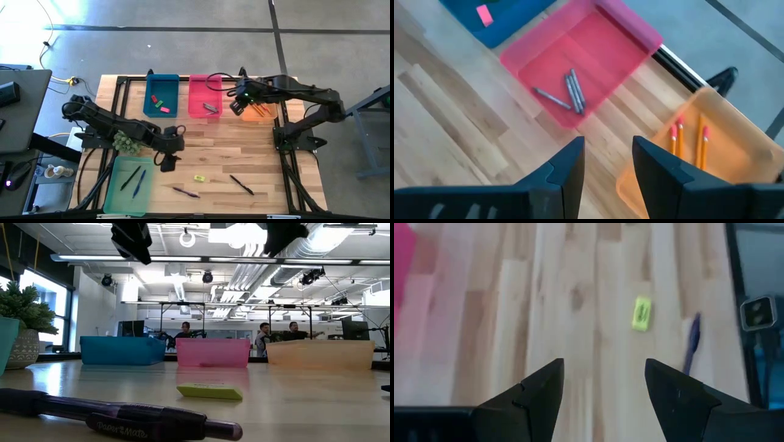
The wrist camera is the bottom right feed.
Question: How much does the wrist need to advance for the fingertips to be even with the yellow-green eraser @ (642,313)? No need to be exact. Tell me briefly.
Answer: 18 cm ahead.

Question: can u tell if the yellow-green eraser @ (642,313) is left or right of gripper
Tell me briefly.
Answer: Right, that's it.

